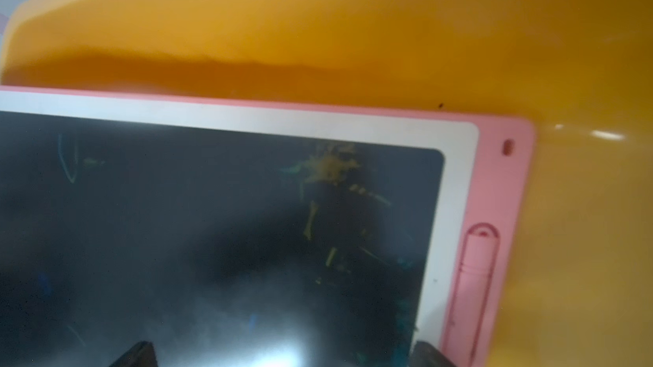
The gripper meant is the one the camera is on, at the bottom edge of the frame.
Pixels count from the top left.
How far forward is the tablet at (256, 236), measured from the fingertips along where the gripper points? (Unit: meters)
0.022
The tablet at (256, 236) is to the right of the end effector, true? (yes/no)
No
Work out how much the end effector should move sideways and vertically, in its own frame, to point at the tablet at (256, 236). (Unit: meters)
left by 0.013, then up by 0.034
